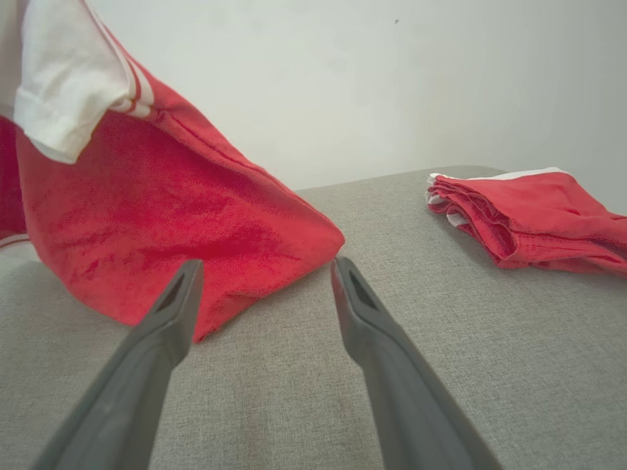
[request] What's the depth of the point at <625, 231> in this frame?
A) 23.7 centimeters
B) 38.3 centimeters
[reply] A
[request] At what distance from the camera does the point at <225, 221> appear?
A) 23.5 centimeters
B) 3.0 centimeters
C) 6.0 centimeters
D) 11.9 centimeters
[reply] A
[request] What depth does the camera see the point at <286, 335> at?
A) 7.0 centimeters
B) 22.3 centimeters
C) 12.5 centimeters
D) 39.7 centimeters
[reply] B
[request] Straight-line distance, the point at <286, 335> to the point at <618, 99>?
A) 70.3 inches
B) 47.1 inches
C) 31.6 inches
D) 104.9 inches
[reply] C
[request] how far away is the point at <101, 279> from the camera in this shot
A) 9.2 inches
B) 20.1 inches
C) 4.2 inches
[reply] A
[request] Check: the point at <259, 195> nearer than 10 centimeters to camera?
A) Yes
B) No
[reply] B
